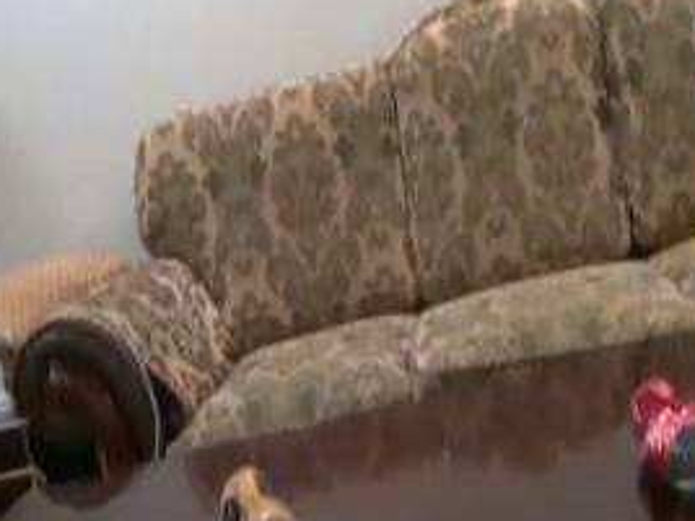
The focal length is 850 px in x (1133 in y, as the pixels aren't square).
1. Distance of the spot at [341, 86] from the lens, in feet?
7.6
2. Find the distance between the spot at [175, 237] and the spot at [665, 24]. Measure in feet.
4.3
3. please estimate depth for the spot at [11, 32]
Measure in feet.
8.8
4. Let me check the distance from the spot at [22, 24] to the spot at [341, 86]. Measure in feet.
3.6
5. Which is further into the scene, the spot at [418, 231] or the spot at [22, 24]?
spot at [22, 24]
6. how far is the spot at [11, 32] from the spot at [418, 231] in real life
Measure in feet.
4.6
